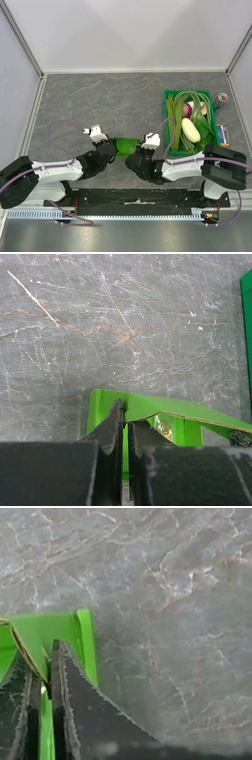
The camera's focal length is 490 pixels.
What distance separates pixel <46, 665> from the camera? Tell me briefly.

About 0.126 m from the camera.

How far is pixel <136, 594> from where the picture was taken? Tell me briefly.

0.233 m from the camera.

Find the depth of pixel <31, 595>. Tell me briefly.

Somewhere near 0.239 m.

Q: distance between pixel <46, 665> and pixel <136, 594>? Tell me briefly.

Estimated: 0.113 m.

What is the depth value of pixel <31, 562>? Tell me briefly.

0.246 m from the camera.

